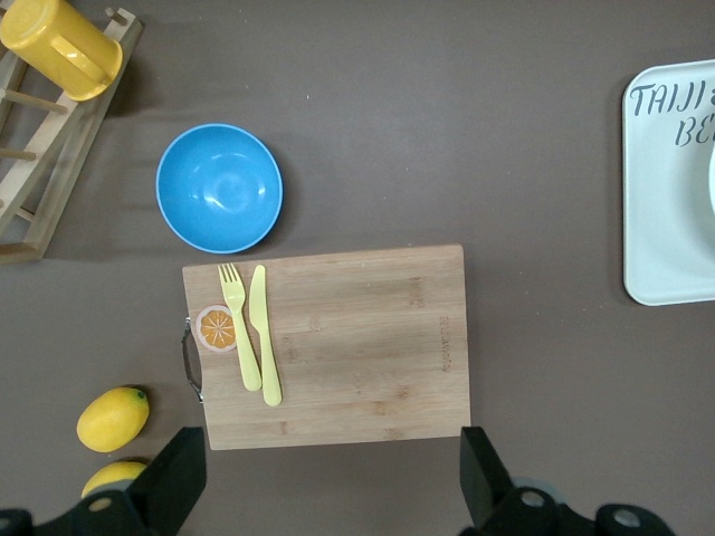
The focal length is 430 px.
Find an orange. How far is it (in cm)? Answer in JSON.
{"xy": [215, 323], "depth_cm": 51.5}
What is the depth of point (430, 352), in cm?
51.6
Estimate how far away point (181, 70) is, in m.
0.486
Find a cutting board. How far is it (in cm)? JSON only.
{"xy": [369, 324], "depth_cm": 51.3}
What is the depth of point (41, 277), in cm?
52.8
